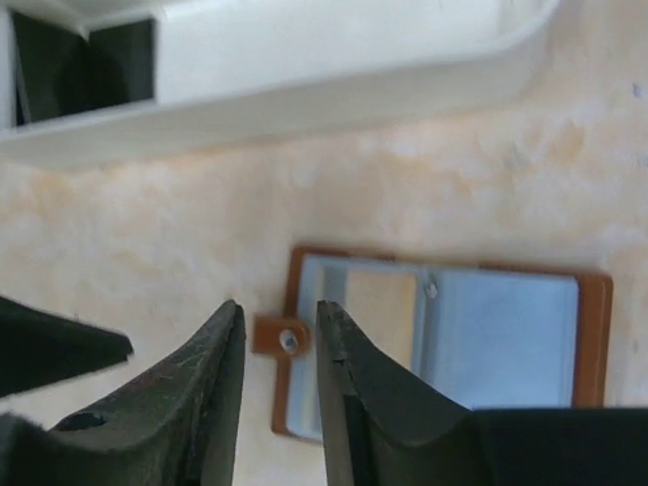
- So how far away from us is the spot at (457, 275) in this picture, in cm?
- around 27.7 cm
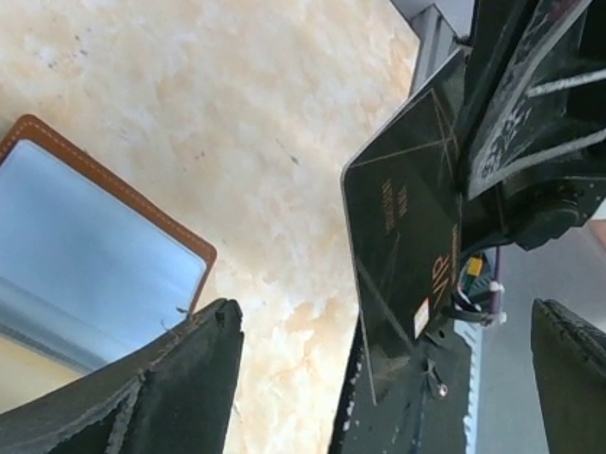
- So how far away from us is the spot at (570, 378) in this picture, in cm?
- around 10.9 cm
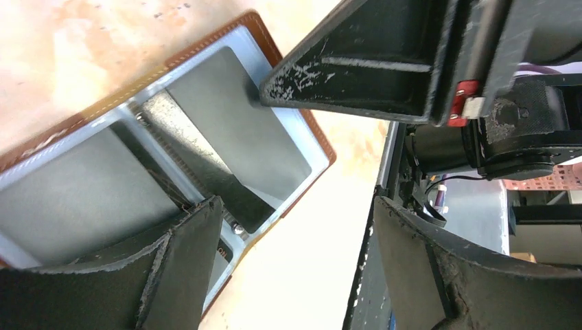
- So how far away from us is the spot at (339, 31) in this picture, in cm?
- around 13.0 cm
